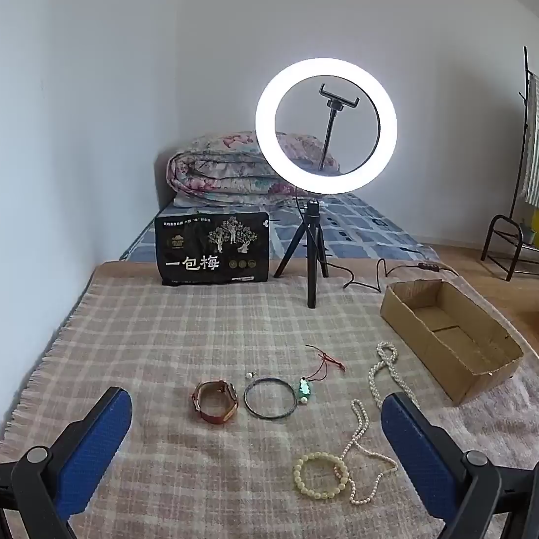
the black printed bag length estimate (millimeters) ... 238
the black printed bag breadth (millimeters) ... 148
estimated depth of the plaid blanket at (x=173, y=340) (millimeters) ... 479
